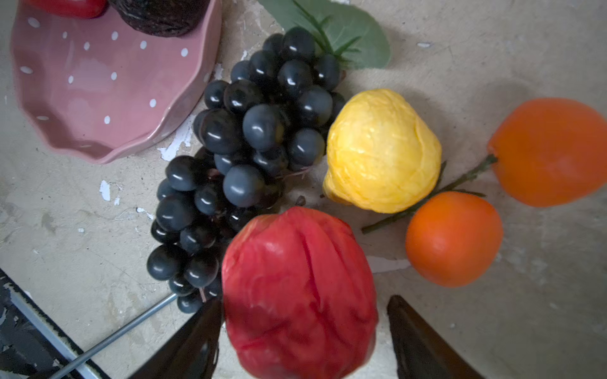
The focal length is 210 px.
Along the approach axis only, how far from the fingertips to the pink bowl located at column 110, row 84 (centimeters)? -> 12.6
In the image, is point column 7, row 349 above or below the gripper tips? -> below
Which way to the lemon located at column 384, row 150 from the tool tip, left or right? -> right
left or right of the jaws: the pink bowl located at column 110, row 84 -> left
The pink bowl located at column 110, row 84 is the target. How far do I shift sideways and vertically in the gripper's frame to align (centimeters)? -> left by 15.7 and up by 8.2
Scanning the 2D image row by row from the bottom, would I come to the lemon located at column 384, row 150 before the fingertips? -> no
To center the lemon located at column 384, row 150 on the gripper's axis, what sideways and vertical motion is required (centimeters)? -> right by 3.2 and up by 6.3
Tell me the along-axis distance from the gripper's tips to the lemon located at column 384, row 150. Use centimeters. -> 2.0
